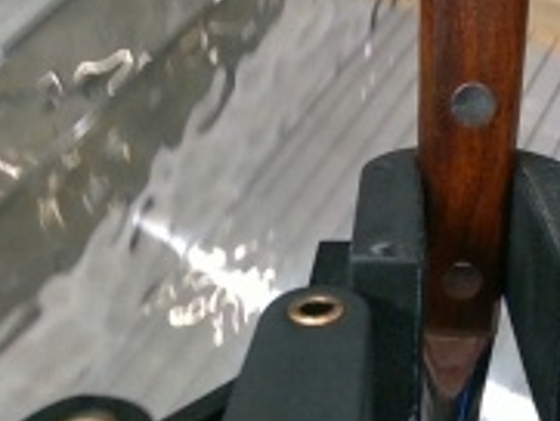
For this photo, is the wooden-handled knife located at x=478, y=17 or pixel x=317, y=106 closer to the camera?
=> The wooden-handled knife located at x=478, y=17
